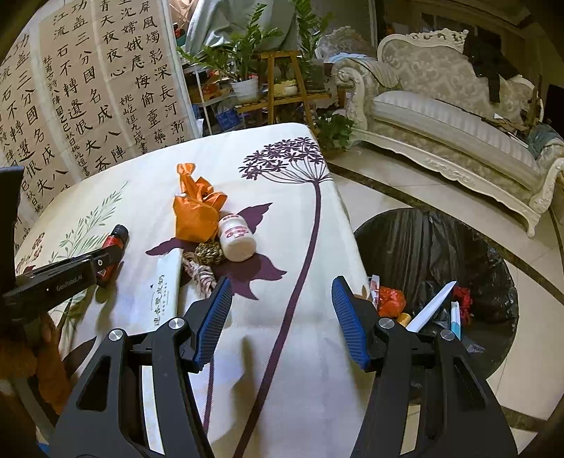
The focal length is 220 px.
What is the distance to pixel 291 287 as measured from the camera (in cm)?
14.6

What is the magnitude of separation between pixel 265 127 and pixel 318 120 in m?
1.105

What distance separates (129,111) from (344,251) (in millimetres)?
1022

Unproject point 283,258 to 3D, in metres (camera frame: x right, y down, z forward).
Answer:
(0.001, 0.022, 0.164)

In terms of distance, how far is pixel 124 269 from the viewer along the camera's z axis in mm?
174

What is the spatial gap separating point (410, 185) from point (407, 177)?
8.5 cm

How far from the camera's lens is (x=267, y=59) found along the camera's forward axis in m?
0.862

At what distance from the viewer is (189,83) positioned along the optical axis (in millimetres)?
1002

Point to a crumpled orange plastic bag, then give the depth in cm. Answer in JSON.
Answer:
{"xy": [197, 210], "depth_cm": 15.5}

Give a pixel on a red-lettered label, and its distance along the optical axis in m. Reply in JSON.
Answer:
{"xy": [236, 233], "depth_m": 0.156}

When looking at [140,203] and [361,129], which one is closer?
[140,203]

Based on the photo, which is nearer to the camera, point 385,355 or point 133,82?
point 385,355

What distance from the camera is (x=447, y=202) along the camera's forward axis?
103.8cm

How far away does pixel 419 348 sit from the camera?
0.060 metres

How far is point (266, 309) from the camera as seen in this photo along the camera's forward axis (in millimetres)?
137

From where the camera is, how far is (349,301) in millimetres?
92

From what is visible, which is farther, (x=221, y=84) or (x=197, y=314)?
(x=221, y=84)

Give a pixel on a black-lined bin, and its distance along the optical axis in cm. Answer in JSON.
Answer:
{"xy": [458, 253], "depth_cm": 26.5}

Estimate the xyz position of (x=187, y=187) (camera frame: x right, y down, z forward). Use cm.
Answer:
(-8.2, -3.6, 17.4)

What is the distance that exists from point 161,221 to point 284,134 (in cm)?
22.9
